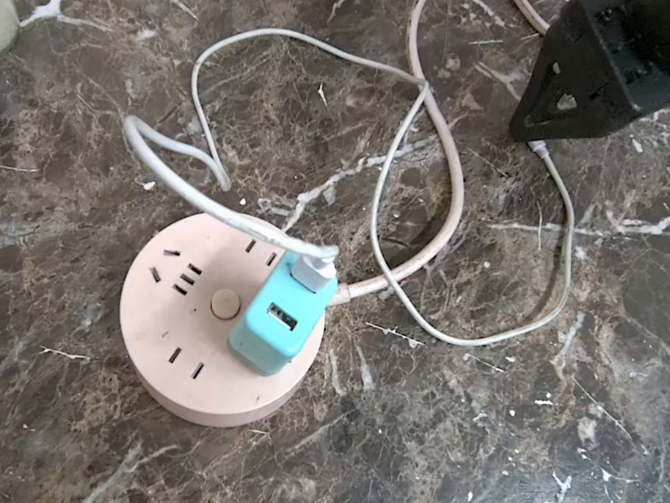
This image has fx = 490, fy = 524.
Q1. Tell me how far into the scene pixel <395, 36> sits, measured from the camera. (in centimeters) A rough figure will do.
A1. About 40 centimeters

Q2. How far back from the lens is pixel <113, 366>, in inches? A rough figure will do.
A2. About 9 inches

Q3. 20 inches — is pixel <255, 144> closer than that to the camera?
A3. Yes

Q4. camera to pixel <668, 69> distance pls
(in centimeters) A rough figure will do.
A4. About 28 centimeters

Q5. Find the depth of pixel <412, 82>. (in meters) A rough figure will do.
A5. About 0.37 meters

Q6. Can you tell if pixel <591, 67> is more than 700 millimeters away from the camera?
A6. No

